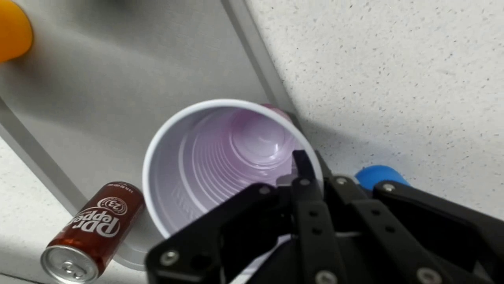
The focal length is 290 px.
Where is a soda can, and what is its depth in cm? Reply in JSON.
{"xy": [81, 249], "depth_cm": 26.1}
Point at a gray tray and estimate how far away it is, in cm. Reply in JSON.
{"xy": [128, 59], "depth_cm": 28.7}
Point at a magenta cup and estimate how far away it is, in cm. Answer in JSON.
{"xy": [240, 158], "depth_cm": 24.8}
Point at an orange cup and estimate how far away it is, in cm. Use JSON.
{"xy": [16, 34], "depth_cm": 26.5}
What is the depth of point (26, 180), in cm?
36.4
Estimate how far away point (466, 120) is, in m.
0.291
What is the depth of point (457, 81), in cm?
27.6
